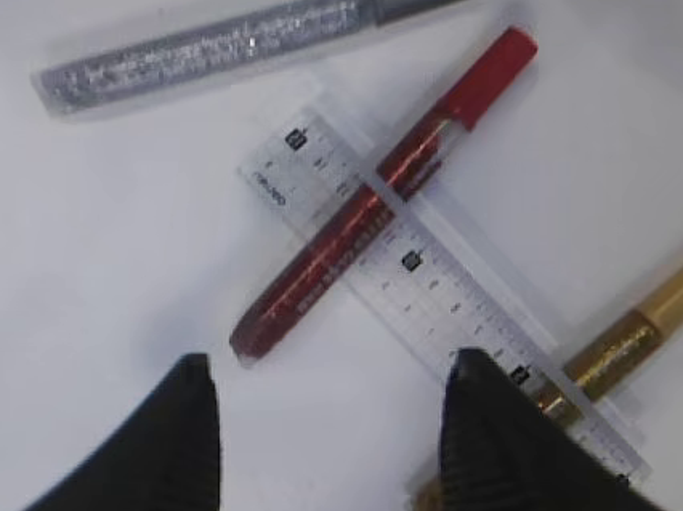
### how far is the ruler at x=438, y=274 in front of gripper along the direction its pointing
I'd say 11.7 centimetres.

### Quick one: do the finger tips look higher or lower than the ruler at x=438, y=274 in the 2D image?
The finger tips are lower in the 2D image.

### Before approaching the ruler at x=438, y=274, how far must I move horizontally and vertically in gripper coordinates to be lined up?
Go 3.6 centimetres right and 4.9 centimetres down.

